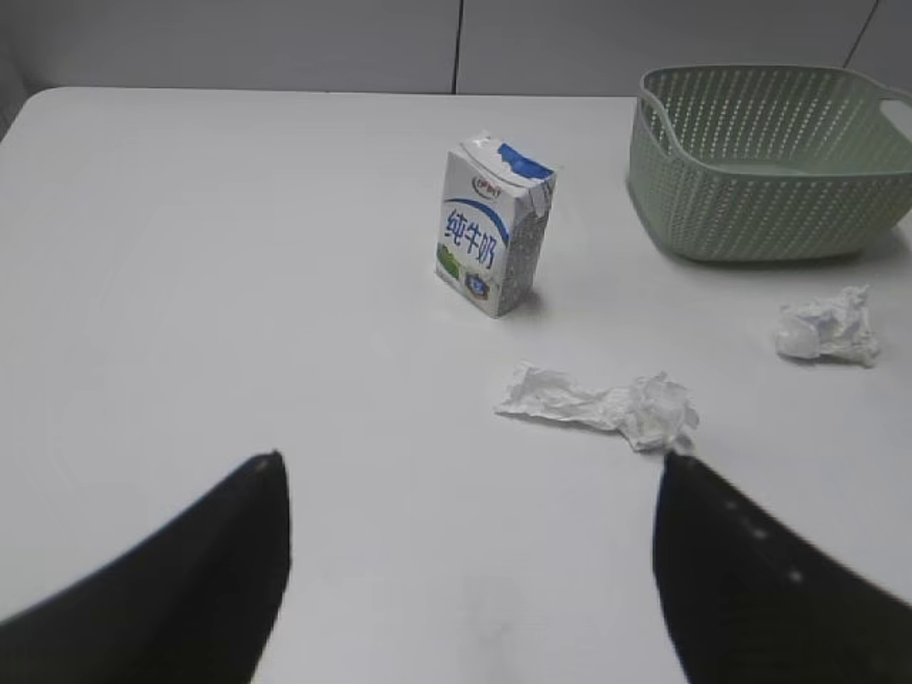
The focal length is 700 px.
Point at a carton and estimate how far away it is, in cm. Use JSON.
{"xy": [492, 225], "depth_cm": 39.2}
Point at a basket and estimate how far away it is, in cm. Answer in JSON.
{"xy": [770, 228], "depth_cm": 48.3}
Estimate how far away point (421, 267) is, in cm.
49.1
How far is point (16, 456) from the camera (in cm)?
36.4
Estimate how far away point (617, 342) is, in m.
0.451
